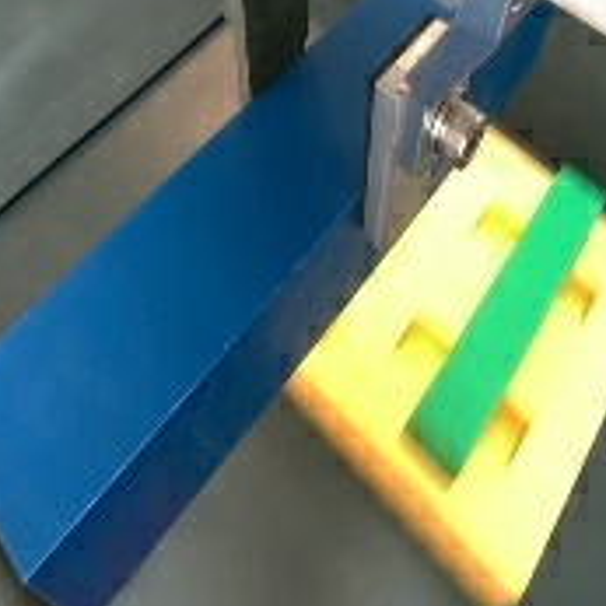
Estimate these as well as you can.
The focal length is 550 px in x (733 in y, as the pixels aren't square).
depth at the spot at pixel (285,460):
0.406 meters
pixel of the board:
(527,436)
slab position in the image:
(579,401)
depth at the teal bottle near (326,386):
No teal bottle visible
